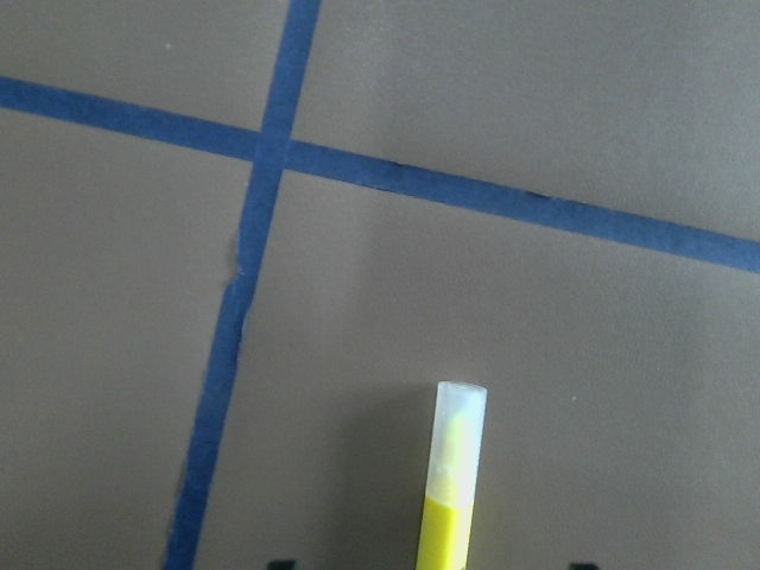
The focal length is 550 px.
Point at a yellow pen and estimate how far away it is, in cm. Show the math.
Position in the image: (460, 403)
Endpoints: (428, 474), (475, 480)
Span in pixels = sqrt((475 - 428)^2 + (480 - 474)^2) = 47 px
True span: about 1.5 cm
Depth = focal length * true span / span in pixels = 550 * 1.5 / 47 = 17.6 cm
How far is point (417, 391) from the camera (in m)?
0.183
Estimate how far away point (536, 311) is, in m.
0.184
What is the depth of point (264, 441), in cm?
18.3
